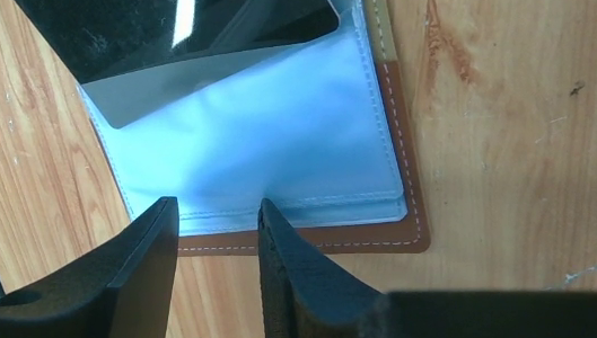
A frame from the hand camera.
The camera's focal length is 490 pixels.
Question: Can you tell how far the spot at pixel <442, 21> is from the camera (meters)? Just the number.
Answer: 0.122

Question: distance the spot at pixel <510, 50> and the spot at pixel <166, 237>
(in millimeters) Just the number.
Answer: 95

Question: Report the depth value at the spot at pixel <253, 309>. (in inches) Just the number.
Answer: 7.1

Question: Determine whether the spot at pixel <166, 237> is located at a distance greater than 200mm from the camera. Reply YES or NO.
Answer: NO

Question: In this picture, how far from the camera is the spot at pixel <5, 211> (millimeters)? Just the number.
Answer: 201

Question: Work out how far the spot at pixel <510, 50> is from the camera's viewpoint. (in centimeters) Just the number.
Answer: 12.1

